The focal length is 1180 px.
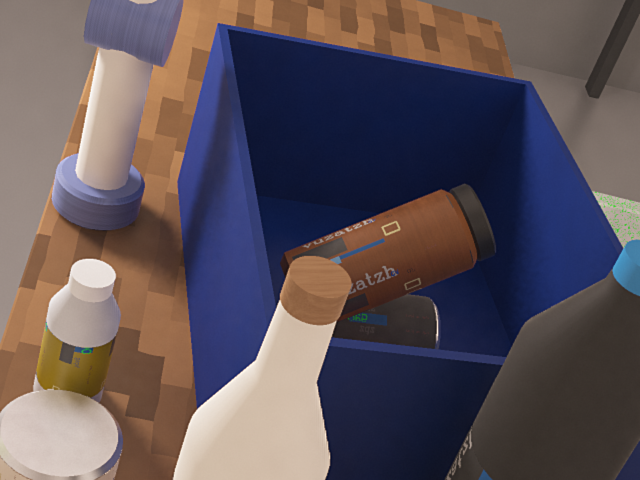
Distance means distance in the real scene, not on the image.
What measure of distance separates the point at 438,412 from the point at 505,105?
0.422 m

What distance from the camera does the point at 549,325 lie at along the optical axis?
0.652 metres

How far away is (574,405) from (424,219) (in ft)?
0.829

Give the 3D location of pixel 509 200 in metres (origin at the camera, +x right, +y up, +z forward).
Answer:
(0.176, 0.037, 1.090)

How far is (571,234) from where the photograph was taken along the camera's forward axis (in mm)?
969

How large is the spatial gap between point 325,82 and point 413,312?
0.797ft

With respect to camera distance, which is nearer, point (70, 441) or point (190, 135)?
point (70, 441)

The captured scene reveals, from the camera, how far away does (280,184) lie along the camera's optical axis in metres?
1.119

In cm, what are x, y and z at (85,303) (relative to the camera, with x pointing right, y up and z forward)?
(-15.8, -4.3, 79.2)

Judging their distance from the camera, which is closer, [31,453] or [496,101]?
[31,453]

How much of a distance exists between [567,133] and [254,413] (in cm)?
261.7

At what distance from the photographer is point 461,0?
10.509 ft

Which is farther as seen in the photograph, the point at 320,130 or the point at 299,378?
the point at 320,130

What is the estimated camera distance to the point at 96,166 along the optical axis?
3.258 feet

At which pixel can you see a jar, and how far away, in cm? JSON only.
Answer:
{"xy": [405, 247], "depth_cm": 85.0}

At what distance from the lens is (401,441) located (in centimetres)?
77.8

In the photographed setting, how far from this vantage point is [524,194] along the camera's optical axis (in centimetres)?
106.2

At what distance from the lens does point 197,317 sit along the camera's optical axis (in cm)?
92.6
